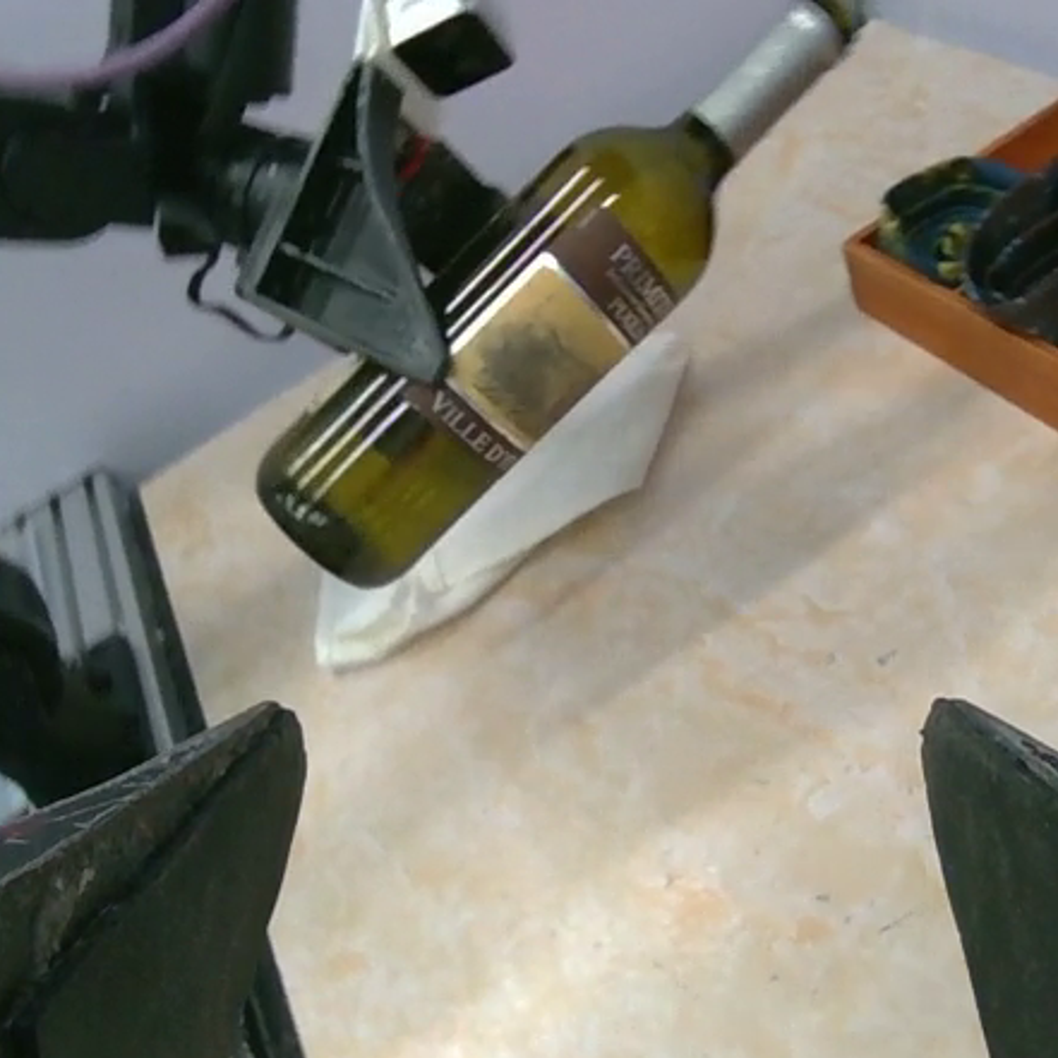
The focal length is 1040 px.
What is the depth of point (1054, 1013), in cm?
10.4
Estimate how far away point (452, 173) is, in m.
0.435
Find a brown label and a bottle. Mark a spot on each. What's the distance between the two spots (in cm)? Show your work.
Brown label: at (586, 301), depth: about 37.6 cm
Bottle: at (382, 466), depth: about 38.5 cm
Gap in the image plane: about 9.6 cm
Depth gap = 38.5 - 37.6 = 0.9 cm
Total distance = sqrt(gap in the image plane^2 + depth gap^2) = sqrt(9.6^2 + 0.9^2) = 9.6 cm
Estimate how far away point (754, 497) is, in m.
0.564
